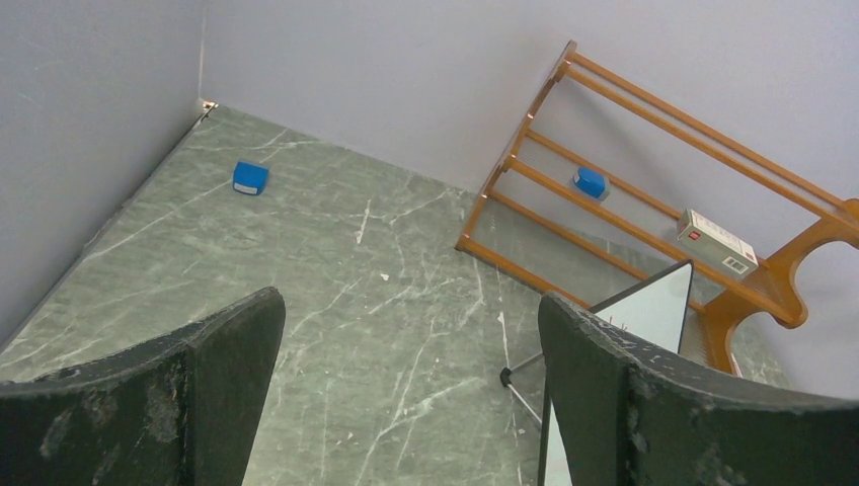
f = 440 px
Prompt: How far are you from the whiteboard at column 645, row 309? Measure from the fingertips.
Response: Estimated at 0.412 m.

